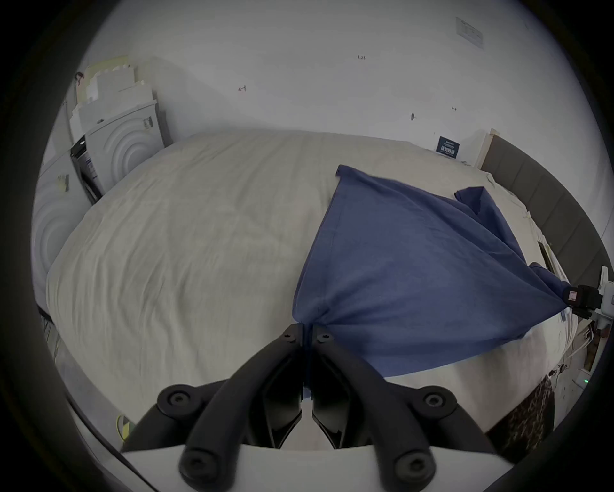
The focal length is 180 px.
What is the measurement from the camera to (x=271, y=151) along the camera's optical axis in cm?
56.1

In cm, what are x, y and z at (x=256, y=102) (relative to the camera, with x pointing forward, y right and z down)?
(79.2, -29.0, -82.3)

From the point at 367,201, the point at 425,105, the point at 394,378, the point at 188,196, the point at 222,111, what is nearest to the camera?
the point at 394,378

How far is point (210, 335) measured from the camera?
180mm

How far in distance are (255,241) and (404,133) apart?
1.088 m

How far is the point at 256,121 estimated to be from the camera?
0.881 m

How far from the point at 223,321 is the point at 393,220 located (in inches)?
12.20

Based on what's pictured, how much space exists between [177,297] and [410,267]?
1.109 ft

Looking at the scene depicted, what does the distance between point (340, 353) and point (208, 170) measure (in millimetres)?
564

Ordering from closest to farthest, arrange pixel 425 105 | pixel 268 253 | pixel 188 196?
pixel 268 253 → pixel 188 196 → pixel 425 105

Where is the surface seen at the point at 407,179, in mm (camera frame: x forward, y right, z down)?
(466, 299, -201)

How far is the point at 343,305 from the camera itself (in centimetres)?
18.6

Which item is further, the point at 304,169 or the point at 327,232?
the point at 304,169

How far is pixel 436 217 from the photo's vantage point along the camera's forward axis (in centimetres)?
31.8

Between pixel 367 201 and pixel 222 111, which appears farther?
pixel 222 111

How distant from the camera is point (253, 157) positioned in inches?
20.31

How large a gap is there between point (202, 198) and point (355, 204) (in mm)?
329

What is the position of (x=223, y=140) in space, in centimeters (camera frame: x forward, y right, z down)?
(71.2, -40.3, -51.0)

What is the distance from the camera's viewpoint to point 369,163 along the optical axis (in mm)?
521

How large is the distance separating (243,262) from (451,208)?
0.428 m

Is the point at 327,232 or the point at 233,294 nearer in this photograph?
the point at 233,294

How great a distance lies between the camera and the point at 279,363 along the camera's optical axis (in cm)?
6.8

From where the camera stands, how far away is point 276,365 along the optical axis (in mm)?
66
